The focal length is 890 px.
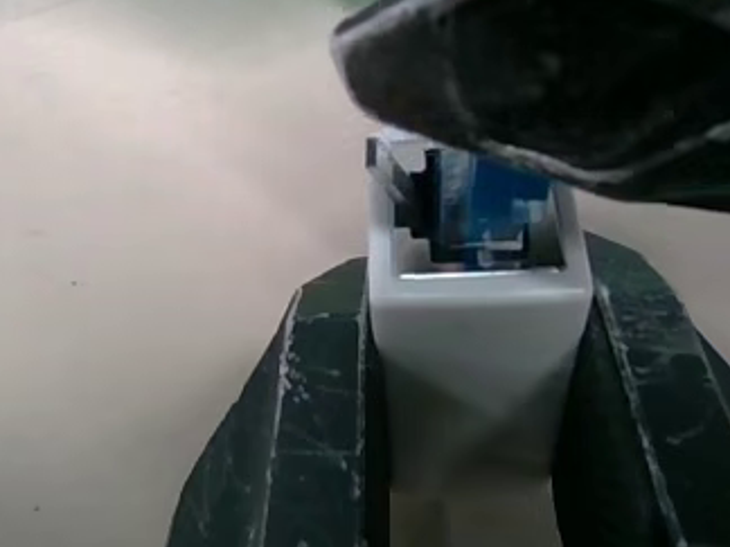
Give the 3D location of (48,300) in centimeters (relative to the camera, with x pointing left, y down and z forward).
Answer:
(4.3, 0.4, 12.1)

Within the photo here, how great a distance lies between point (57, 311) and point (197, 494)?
6.4 cm

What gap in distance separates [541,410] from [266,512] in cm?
2.9

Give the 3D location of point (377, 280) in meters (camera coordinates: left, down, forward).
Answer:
(-0.001, 0.000, 0.072)

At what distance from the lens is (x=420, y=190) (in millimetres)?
76

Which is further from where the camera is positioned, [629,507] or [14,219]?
[14,219]

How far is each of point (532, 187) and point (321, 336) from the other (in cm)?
2.1

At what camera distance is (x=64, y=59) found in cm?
17.1

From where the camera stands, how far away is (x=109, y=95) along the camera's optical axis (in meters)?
0.160

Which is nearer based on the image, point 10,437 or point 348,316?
point 348,316

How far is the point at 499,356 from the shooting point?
7.4cm

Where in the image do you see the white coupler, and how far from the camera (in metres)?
(474, 309), 0.071 metres

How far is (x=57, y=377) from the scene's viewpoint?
0.366 feet

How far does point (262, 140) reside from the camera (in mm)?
147

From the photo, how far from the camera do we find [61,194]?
13.9 cm

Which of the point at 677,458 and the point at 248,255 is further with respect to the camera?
the point at 248,255

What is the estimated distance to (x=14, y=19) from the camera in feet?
0.603

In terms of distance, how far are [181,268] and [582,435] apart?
0.228ft
